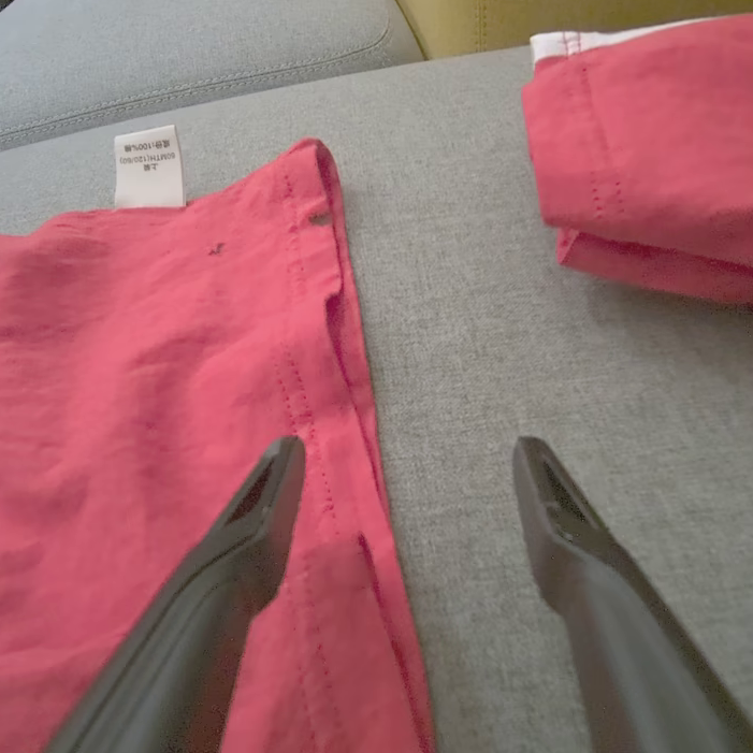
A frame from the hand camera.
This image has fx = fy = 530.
[request] To pick up the white care label, how wide is it across?
[reply] Approx. 26 mm
[request] depth from camera for the white care label
[reply] Approx. 203 mm
[request] How far apart are the jersey and the white care label in real space, point to point?
[reply] Approx. 104 mm
[request] depth from camera for the jersey
[reply] Approx. 149 mm
